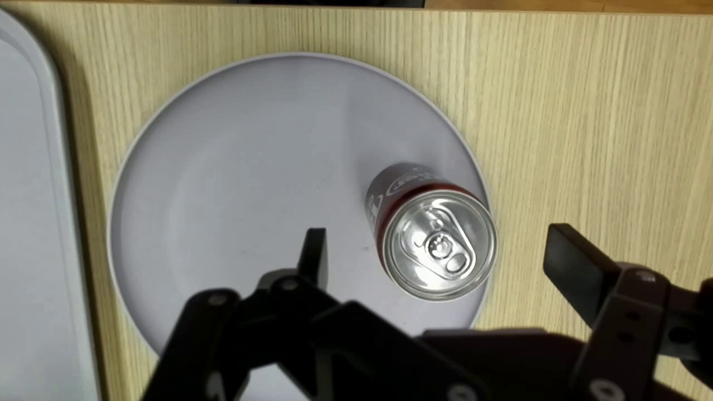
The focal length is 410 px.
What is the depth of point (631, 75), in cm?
27.7
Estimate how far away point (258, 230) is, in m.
0.290
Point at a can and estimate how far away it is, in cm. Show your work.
Position in the image: (429, 218)
Opposite edges: (376, 245), (489, 213)
Size in pixels = √((489 - 376)² + (245 - 213)²) = 117 px
Actual size ≈ 5.4 cm
Distance = focal length × actual size / size in pixels = 410 × 5.4 / 117 = 18.9 cm
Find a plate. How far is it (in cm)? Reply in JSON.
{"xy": [260, 152], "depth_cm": 28.0}
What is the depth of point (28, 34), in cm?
24.8
